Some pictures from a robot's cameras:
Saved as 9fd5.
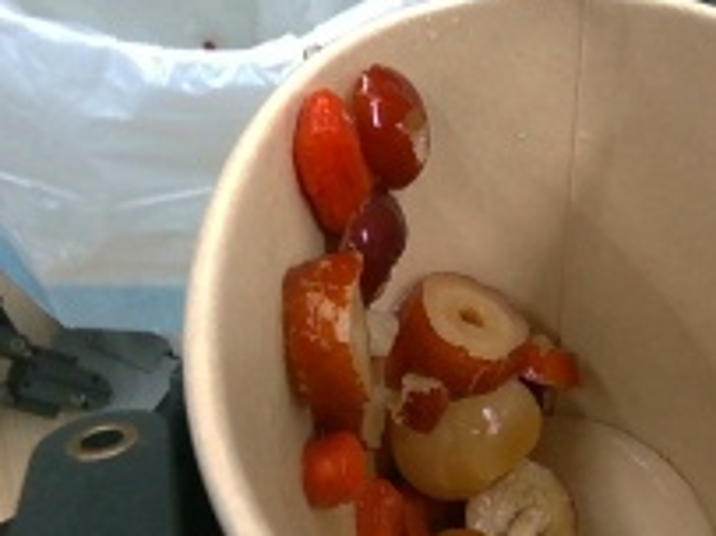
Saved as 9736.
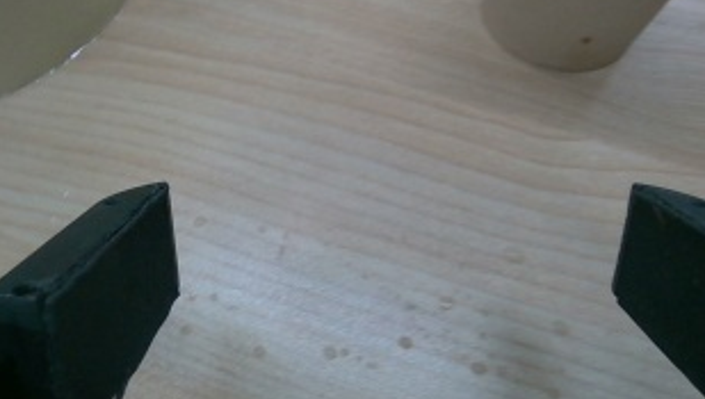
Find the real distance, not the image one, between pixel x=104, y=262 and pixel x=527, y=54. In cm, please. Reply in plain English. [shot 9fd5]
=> Close to 17.9 centimeters.
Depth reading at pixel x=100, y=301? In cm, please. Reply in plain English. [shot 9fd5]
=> It's roughly 26.8 centimeters from the lens.
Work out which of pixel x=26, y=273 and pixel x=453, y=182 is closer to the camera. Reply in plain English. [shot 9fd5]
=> Pixel x=453, y=182 is nearer the lens.
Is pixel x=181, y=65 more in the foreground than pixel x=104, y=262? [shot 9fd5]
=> yes
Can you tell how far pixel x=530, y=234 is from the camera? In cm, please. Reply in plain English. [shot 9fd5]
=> Looks like 13.2 centimeters.
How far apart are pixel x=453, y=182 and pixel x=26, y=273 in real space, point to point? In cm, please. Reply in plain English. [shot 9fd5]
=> Roughly 20.2 centimeters.
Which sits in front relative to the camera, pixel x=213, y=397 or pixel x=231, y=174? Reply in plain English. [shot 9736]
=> That would be pixel x=213, y=397.
